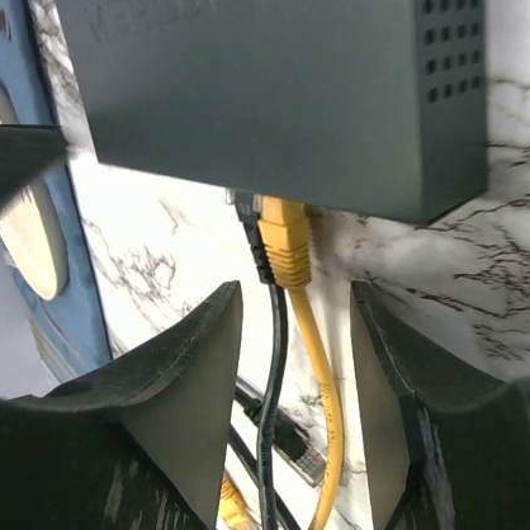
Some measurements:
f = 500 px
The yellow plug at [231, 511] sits 290 millimetres from the camera.
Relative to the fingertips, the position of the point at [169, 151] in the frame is higher.
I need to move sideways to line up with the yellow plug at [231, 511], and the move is 43 millimetres to the left.
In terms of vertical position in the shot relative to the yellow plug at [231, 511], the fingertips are further up.
